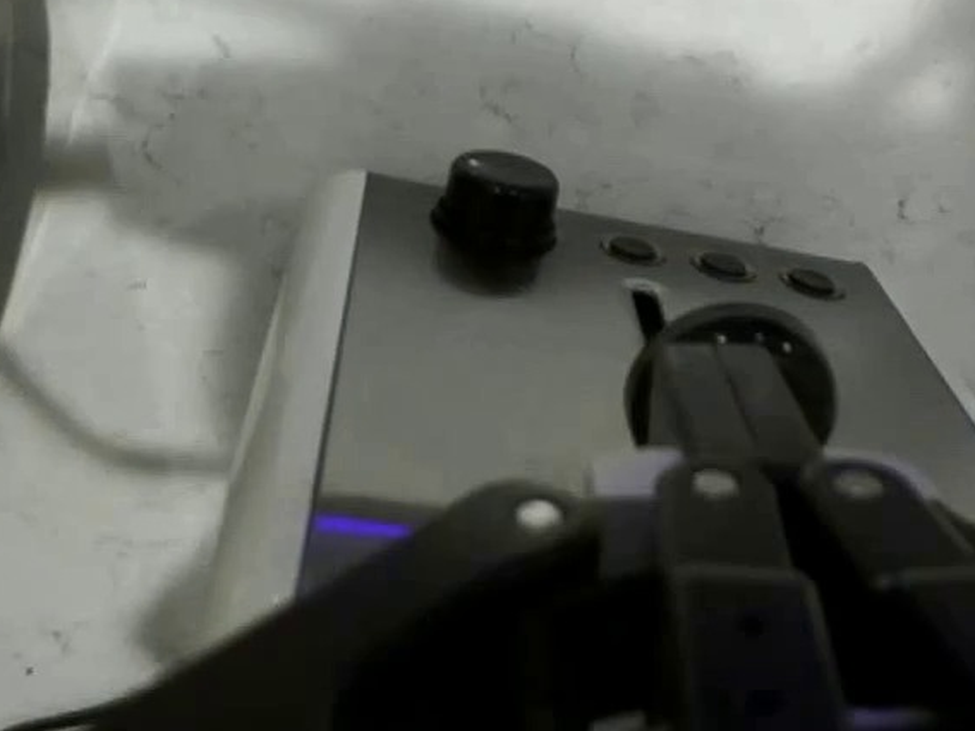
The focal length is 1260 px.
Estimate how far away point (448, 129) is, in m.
0.331
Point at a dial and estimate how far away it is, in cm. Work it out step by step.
Pixel: (495, 208)
Opposite edges: (441, 192), (554, 221)
Size in pixels = √((554 − 441)² + (221 − 192)²) = 117 px
True size ≈ 2.6 cm
Depth = focal length × true size / size in pixels = 1260 × 2.6 / 117 = 28.0 cm
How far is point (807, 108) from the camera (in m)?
0.332
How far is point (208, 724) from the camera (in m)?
0.092
